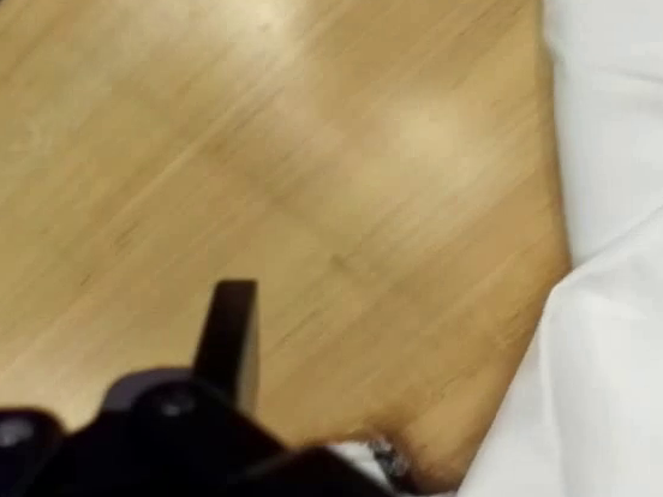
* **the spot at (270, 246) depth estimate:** 0.355 meters
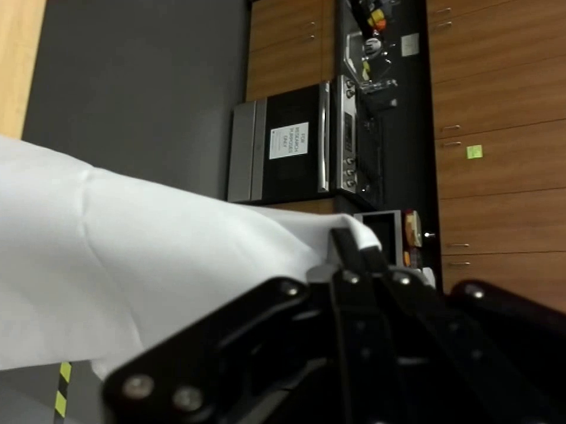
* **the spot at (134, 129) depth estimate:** 2.224 meters
